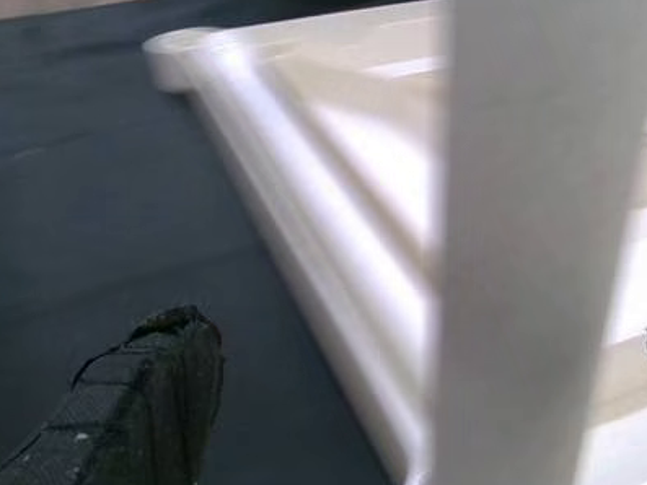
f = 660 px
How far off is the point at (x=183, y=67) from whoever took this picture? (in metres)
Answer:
0.473 m
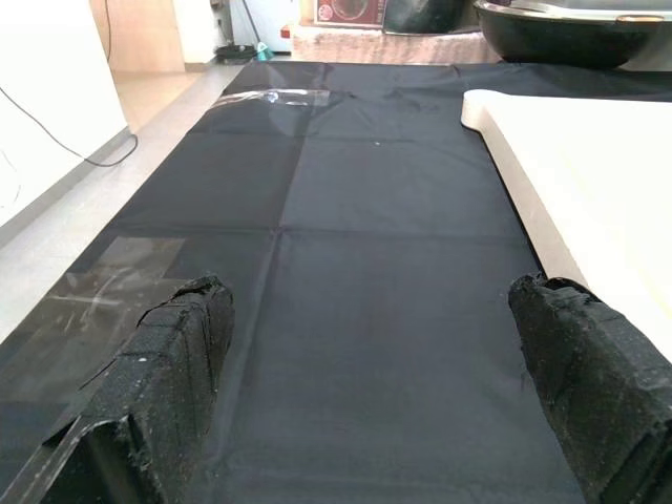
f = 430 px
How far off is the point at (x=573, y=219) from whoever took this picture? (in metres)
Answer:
0.278 m
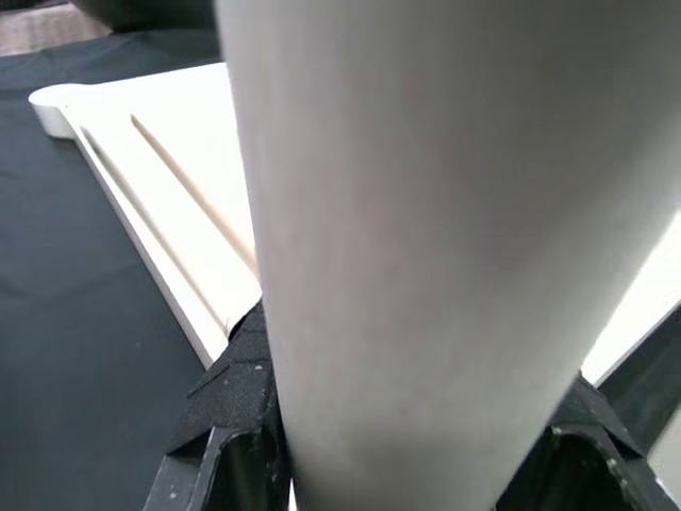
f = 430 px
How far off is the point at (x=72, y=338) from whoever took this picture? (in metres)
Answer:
0.208 m
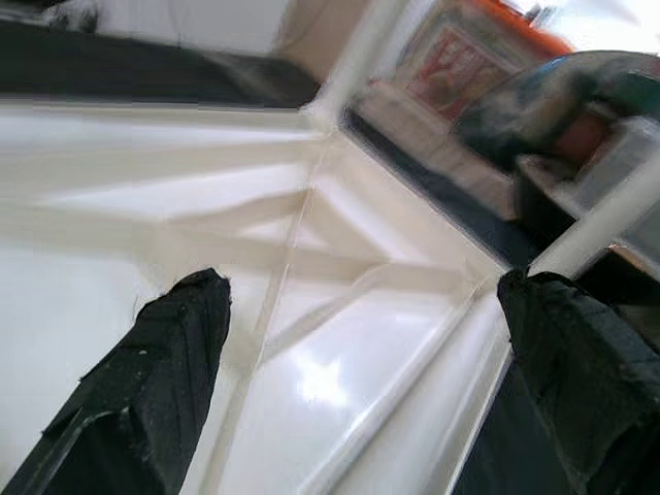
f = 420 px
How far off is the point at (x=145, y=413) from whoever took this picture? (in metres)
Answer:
0.061 m
